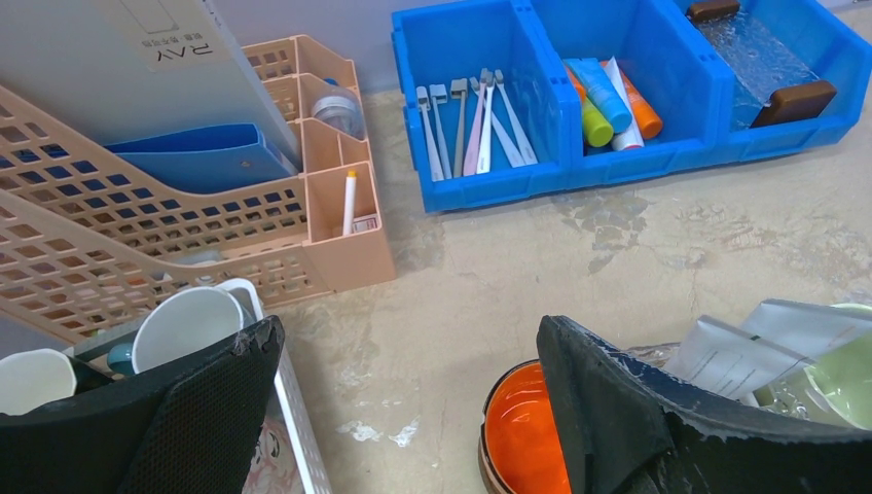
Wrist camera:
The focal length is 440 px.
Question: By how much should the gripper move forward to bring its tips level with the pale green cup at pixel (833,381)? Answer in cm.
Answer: 6.3

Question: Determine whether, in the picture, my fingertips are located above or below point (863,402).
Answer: above

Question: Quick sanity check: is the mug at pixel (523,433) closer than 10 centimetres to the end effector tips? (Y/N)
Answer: N

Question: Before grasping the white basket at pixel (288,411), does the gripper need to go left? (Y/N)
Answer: Y

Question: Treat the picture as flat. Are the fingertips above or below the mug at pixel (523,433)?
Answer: above

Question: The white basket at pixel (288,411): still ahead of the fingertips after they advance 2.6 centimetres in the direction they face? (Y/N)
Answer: Y

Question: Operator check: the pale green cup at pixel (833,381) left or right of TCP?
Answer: right

